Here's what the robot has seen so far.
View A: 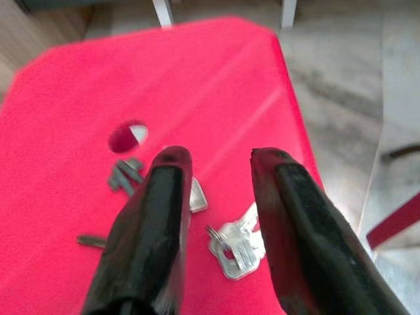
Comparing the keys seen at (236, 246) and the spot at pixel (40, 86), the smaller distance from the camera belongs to the keys seen at (236, 246).
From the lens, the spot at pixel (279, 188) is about 2.6 inches away.
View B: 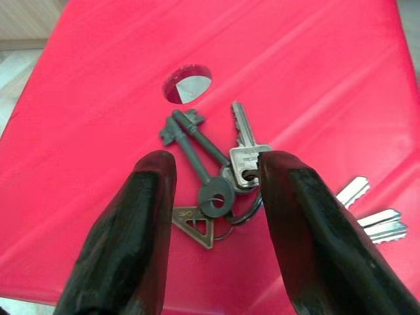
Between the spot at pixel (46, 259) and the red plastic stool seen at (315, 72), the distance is 7.0 inches.
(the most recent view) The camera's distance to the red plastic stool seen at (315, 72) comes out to 6.0 inches.
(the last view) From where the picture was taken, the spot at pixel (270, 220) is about 3.8 inches away.
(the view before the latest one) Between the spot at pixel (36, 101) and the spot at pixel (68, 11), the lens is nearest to the spot at pixel (36, 101).
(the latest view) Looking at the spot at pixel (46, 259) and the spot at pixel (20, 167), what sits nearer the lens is the spot at pixel (46, 259).
